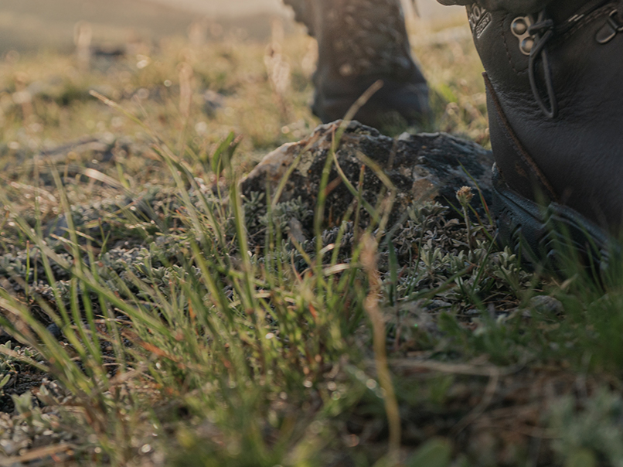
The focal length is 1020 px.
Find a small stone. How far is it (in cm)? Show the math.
Position in the image: (365, 164)
Edge pixels: (239, 182), (489, 164)
Size in the image = sqrt((489 - 239)^2 + (182 - 164)^2) = 251 px
Actual size ≈ 16.8 cm
Distance = focal length * actual size / size in the image = 1020 * 16.8 / 251 = 68.3 cm
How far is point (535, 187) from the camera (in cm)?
57.5
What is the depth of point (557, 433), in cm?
39.8
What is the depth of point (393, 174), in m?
0.674
